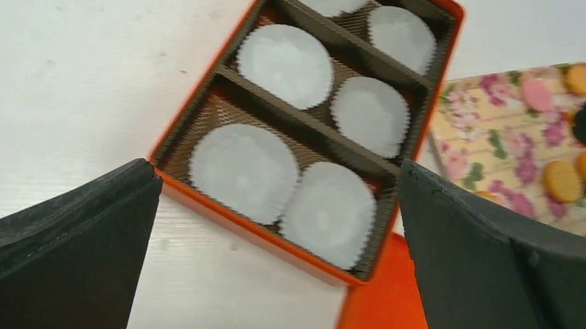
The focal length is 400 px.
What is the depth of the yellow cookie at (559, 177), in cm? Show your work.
Real size ≈ 4.9 cm
Endpoints: (551, 161), (572, 202)
Apparent size = sqrt((572 - 551)^2 + (202 - 161)^2) = 46 px
Distance from the camera = focal length * real size / apparent size = 400 * 4.9 / 46 = 42.6 cm
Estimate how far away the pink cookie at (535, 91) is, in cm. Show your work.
Real size ≈ 4.5 cm
Endpoints: (531, 78), (542, 112)
Apparent size = sqrt((542 - 531)^2 + (112 - 78)^2) = 36 px
Distance from the camera = focal length * real size / apparent size = 400 * 4.5 / 36 = 50.0 cm
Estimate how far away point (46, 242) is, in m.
0.082
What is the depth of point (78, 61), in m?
0.359
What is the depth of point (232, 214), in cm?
30.6
